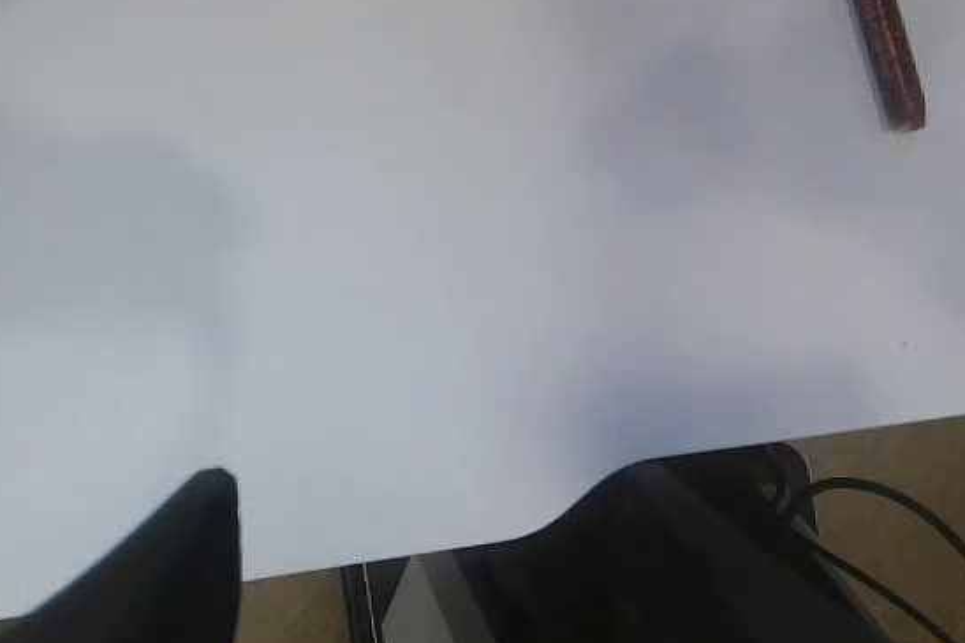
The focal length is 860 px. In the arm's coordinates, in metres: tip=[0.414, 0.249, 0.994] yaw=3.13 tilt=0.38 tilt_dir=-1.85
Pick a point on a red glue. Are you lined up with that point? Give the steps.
Red glue: pixel (877, 11)
Spot straight below the gripper: (359, 376)
Offset right in the image ≈ 0.212 m
Offset up in the image ≈ 0.151 m
Image right, in the arm's axes = (cos(yaw), sin(yaw)) = (cos(3.13), sin(3.13)) = (-1.000, 0.012)
Image up, in the arm's axes = (-sin(yaw), cos(yaw)) = (-0.012, -1.000)
Move = offset right × image right + offset up × image up = 0.212 × (-1.000, 0.012) + 0.151 × (-0.012, -1.000) = (-0.214, -0.148) m
Goal = tip + move = (0.414, 0.249) + (-0.214, -0.148) = (0.200, 0.101) m
Distance to move = √((-0.214)² + (-0.148)²) = 0.260 m
Lined up (within 0.02 m)? 0.260 ≥ 0.02, so no
